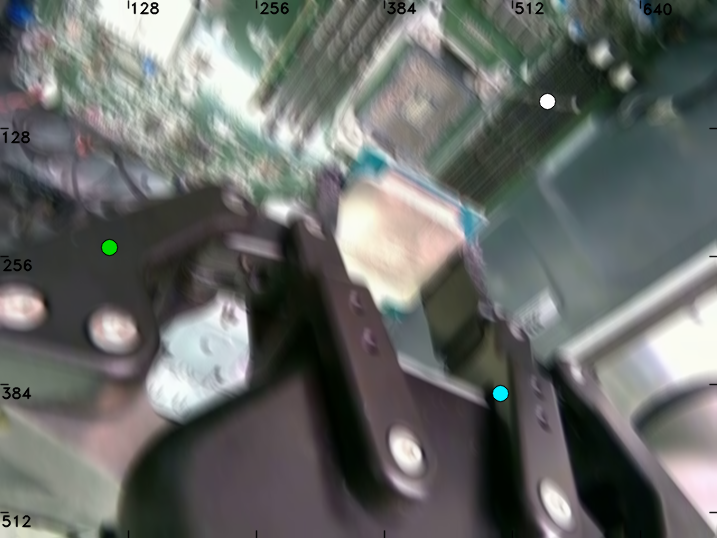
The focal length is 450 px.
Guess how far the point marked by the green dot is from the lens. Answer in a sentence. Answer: That's 0.073 meters.
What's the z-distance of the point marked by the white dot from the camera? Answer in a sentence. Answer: The depth is 0.272 meters.
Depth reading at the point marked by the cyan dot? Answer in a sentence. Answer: It's roughly 0.093 meters from the lens.
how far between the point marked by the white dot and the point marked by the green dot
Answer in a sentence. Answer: The distance is about 0.272 meters.
